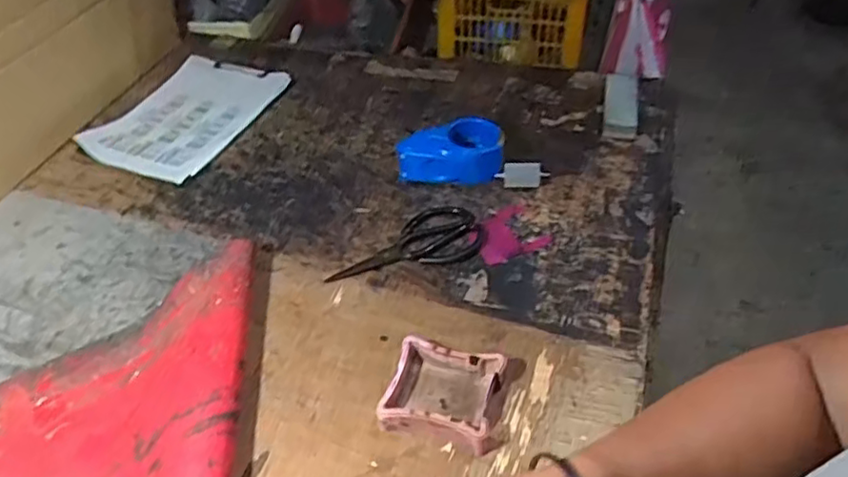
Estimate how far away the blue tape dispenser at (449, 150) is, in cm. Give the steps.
Endpoints: (395, 150), (503, 150)
Physical span ≈ 16.4 cm
Span in the image = 503 - 395 = 108 px
Focal length ≈ 640 px
Depth = focal length · physical span / span in the image = 640 · 16.4 / 108 = 97.2 cm
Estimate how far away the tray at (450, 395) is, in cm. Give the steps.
Endpoints: (375, 414), (500, 441)
Physical span ≈ 14.0 cm
Span in the image = √((500 - 375)² + (441 - 414)²) = 128 px
Depth = focal length · physical span / span in the image = 640 · 14.0 / 128 = 70.0 cm
